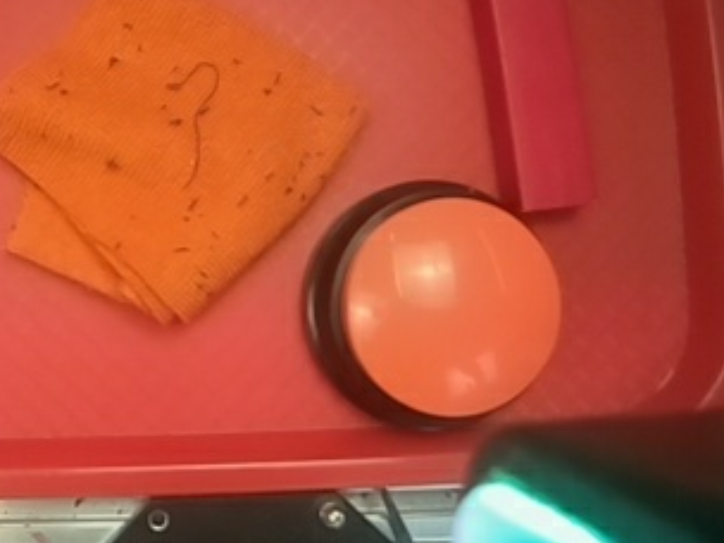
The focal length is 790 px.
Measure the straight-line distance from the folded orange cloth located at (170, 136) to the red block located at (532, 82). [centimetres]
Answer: 13.4 centimetres.
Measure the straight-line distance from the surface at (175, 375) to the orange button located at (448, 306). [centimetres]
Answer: 10.2 centimetres.
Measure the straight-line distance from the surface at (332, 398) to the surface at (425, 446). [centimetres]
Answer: 3.7 centimetres.
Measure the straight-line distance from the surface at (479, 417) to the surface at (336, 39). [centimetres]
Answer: 15.2 centimetres.
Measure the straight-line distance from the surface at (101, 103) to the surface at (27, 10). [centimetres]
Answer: 5.1 centimetres.
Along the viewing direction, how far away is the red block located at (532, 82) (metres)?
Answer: 0.307 metres.
